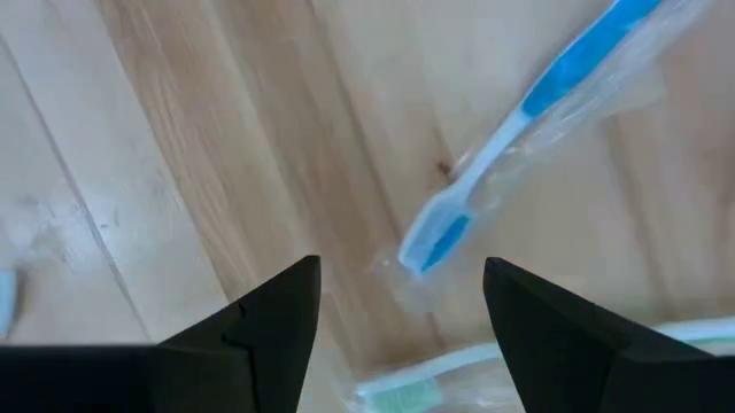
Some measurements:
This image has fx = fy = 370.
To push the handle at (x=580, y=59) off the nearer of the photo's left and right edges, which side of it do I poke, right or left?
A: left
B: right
A
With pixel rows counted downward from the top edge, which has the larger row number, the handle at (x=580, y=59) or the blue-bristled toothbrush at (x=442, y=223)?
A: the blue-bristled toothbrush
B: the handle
A
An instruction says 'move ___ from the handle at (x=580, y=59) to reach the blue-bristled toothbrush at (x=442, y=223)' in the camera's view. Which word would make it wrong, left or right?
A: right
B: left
A
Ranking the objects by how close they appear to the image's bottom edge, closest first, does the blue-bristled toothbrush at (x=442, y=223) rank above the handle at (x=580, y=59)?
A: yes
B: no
A
